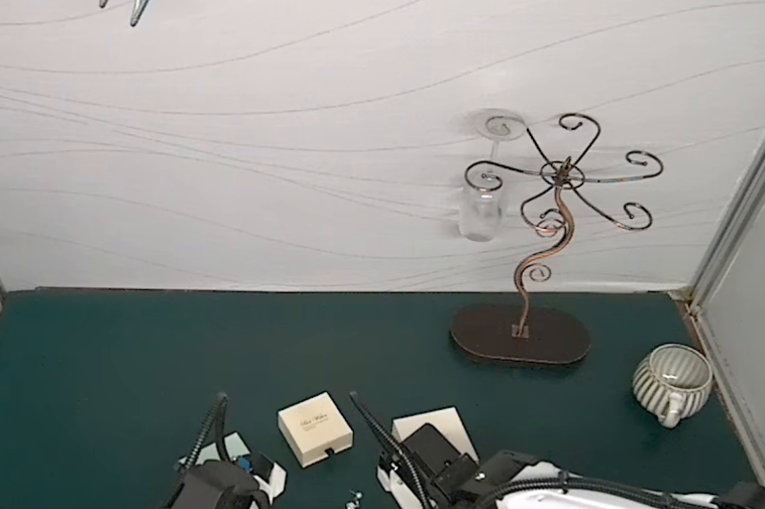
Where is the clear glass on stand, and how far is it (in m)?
(479, 212), 1.061 m
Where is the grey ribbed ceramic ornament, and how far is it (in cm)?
(675, 380), 111.0 cm
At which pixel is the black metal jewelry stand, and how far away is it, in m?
(520, 333), 1.169 m
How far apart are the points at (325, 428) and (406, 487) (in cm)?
28.4
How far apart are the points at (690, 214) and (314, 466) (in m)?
0.710
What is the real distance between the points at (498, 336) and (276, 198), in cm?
41.4
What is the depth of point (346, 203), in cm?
118.7
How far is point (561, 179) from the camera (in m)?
0.940
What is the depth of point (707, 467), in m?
1.049
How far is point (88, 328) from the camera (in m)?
1.206
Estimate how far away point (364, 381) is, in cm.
110.6
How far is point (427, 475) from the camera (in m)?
0.744
